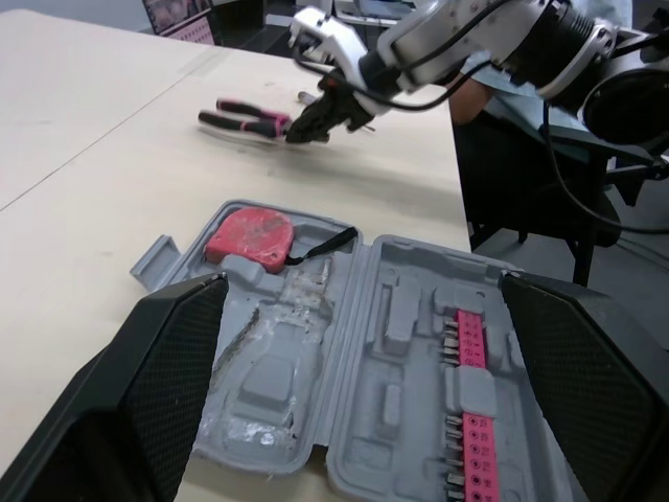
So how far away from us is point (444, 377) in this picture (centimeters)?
Around 24.4 centimeters
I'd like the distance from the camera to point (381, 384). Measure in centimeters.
Around 23.8 centimeters
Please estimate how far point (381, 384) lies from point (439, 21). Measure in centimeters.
Around 27.1 centimeters
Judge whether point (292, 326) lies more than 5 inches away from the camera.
Yes
